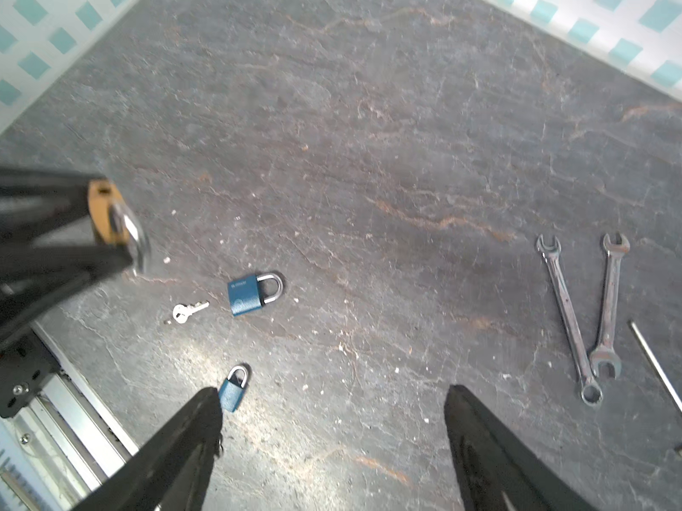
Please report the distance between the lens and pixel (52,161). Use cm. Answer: Looks like 39 centimeters.
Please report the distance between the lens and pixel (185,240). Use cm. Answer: Looks like 36 centimeters.
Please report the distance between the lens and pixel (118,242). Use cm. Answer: Looks like 10 centimeters.
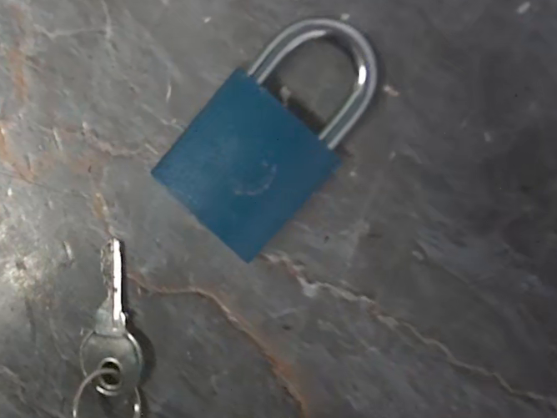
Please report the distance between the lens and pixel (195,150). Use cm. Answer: Looks like 10 centimeters.
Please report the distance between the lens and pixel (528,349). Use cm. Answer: Looks like 13 centimeters.
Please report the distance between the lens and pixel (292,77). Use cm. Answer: Looks like 12 centimeters.
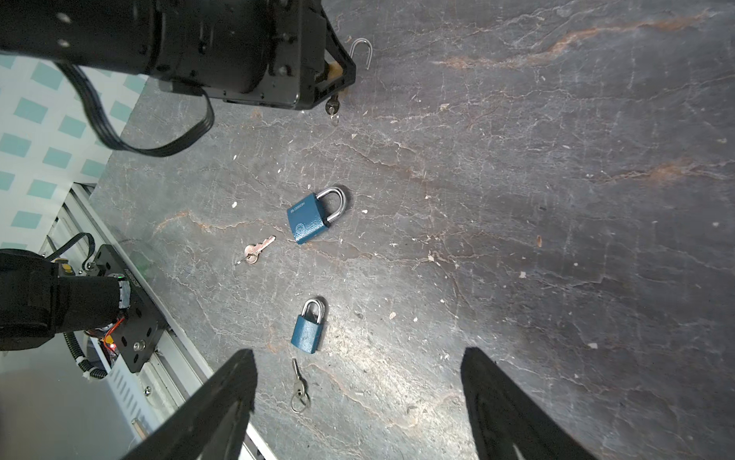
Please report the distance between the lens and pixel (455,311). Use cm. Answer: Looks like 20 centimeters.
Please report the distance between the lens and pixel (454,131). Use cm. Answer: Looks like 22 centimeters.
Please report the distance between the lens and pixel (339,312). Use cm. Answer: Looks like 24 centimeters.
